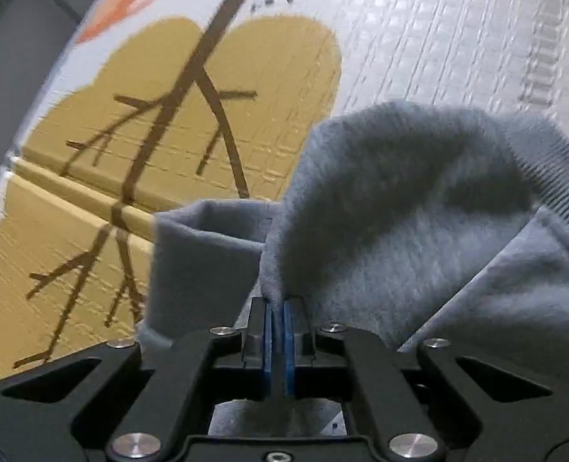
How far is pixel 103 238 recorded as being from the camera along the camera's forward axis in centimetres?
31.9

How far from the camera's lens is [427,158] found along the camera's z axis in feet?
0.526

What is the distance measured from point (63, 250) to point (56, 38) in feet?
3.760

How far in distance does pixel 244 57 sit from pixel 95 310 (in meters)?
0.205

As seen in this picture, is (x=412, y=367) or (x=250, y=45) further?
(x=250, y=45)

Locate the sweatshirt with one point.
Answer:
(444,227)

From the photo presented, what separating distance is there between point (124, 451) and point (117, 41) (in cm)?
43.6

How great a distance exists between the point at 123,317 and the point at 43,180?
17.5cm

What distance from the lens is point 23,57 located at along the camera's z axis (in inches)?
43.87

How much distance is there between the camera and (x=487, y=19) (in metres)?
0.269

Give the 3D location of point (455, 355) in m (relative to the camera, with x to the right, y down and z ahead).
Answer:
(0.033, 0.025, 0.087)

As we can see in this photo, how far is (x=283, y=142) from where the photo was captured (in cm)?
28.7

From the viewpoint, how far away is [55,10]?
1159 mm

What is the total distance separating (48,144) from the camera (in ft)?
1.313

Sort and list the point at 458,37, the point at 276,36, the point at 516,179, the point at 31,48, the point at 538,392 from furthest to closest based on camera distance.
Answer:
the point at 31,48 → the point at 276,36 → the point at 458,37 → the point at 516,179 → the point at 538,392

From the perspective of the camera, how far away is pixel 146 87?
1.187 feet

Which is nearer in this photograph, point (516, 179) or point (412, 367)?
point (412, 367)

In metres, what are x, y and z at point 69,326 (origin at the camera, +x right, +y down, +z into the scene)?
(-0.147, 0.068, 0.303)
